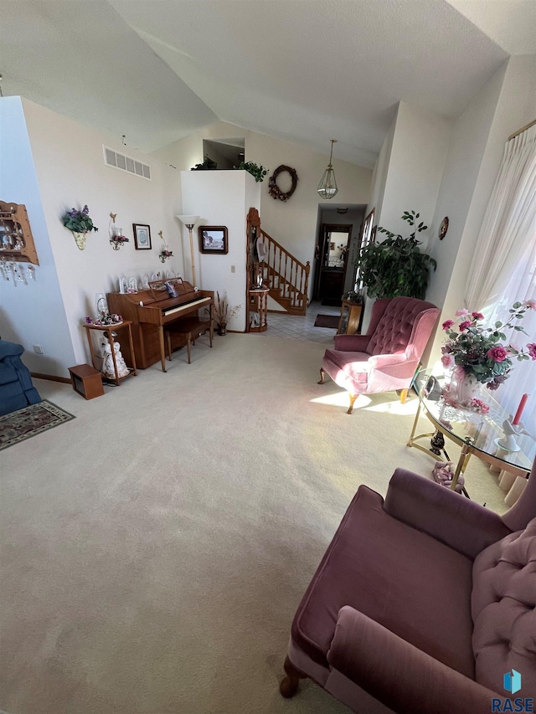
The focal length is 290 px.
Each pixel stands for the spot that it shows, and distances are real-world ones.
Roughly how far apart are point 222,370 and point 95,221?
7.17ft

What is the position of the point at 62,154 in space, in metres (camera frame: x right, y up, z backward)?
(-1.95, 1.92, -2.78)

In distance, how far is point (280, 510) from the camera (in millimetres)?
1815

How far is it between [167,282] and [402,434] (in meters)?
3.50

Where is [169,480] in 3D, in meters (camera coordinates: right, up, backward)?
(-0.68, -0.85, -2.01)

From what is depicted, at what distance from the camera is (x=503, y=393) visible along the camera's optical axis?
215 cm

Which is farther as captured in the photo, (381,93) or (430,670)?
(381,93)

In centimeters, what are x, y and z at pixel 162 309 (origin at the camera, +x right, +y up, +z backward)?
(-129, 59, -360)

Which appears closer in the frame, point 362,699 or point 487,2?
point 362,699

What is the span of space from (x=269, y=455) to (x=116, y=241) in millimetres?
3053

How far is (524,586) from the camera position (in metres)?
0.84

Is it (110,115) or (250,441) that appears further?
(110,115)

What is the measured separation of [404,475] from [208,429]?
1.71 meters

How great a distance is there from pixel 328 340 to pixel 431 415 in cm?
343

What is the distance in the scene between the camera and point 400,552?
1123 millimetres

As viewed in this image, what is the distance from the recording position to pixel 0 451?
7.23 ft

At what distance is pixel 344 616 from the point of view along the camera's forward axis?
828mm

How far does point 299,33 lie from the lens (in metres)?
2.34

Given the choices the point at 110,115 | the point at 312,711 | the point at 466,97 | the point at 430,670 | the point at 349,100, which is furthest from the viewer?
the point at 110,115

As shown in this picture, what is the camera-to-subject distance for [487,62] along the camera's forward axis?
224 centimetres

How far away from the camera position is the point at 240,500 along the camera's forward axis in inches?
73.7

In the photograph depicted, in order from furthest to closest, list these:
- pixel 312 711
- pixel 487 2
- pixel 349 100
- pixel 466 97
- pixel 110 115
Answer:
1. pixel 110 115
2. pixel 349 100
3. pixel 466 97
4. pixel 487 2
5. pixel 312 711

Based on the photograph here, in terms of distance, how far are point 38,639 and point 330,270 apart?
874cm
